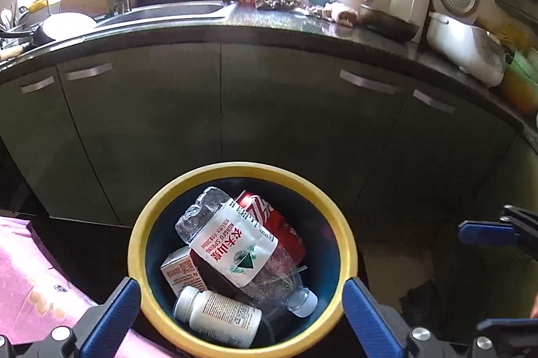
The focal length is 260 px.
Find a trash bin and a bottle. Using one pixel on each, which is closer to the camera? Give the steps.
Trash bin: pixel (330, 260), depth ~ 27.9 cm
Bottle: pixel (214, 226), depth ~ 24.2 cm
Comparison: 24.2 < 27.9
Closer: bottle
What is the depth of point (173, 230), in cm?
30.0
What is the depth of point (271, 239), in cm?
26.4
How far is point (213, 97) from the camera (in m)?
0.511
